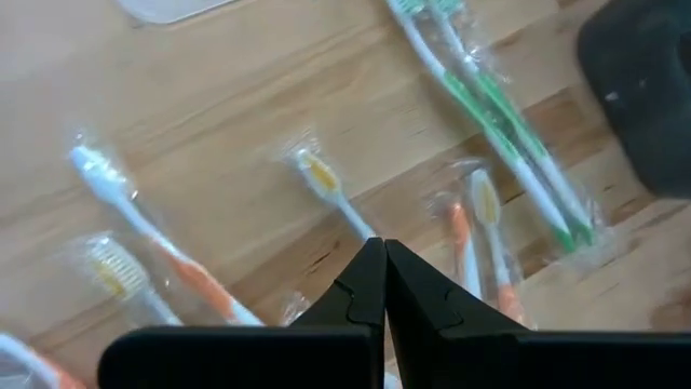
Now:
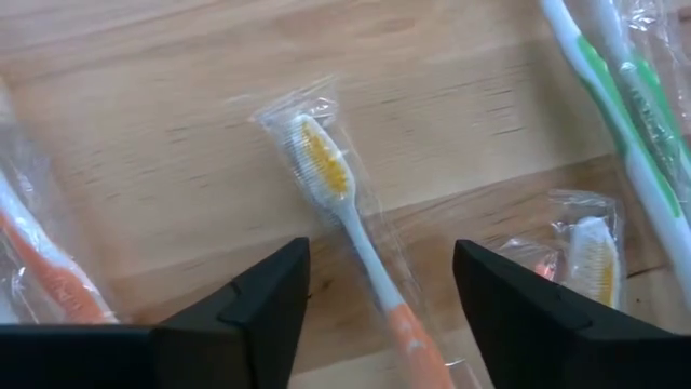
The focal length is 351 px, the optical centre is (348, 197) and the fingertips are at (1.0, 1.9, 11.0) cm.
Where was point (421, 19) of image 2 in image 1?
[355, 79]
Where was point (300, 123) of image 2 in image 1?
[302, 155]
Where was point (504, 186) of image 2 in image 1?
[427, 163]
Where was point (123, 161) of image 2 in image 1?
[201, 199]
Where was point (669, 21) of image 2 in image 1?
[491, 51]
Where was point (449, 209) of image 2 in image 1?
[398, 183]
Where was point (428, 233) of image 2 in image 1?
[389, 200]
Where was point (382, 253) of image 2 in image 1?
[364, 218]
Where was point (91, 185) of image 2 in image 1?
[186, 217]
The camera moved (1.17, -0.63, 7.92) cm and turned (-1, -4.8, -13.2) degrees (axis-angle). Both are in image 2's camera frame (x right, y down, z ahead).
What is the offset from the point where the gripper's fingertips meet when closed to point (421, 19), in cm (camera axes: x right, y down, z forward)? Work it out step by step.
Same point in image 1: (355, 79)
Lens distortion: small
Without the rotation = (355, 79) rotated by (1, 4.8, 13.2) degrees = (412, 79)
Disparity in y = 79 − 19 = 60 px
Pixels from centre = 79 − 197 = -118 px
Depth = (focal length × move down − pixels from centre × move ahead) / disparity = (351 × (-0.63) − (-118) × 7.92) / 60 = (-221.13 − (-934.56)) / 60 = 713.43 / 60 = 11.9 cm
Right of the camera = (x − centre x) × depth / focal length = (421 − 348) × 11.9 / 351 = 2.5 cm
Down from the camera = (y − centre y) × depth / focal length = (19 − 197) × 11.9 / 351 = -6.0 cm
Offset = (right, down, depth) − fingertips = (2.5, -6.0, 11.9) − (1.0, 1.9, 11.0) = (1.5, -7.9, 0.9) cm
Is that point where the fingertips would close? no
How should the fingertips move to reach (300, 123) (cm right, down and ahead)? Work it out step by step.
Same point in image 1: (302, 155)
Lens distortion: small
Without the rotation = (302, 155) rotated by (1, 4.8, 13.2) degrees = (343, 143)
Disparity in x = 343 − 300 = 43 px
Pixels from centre = 343 − 348 = -5 px
Depth = (focal length × move right − pixels from centre × move ahead) / disparity = (351 × 1.17 − (-5) × 7.92) / 43 = (410.67 − (-39.6)) / 43 = 450.27 / 43 = 10.5 cm
Right of the camera = (x − centre x) × depth / focal length = (300 − 348) × 10.5 / 351 = -1.4 cm
Down from the camera = (y − centre y) × depth / focal length = (123 − 197) × 10.5 / 351 = -2.2 cm
Offset = (right, down, depth) − fingertips = (-1.4, -2.2, 10.5) − (1.0, 1.9, 11.0) = (-2.4, -4.1, -0.5) cm
Is that point where the fingertips would close? no
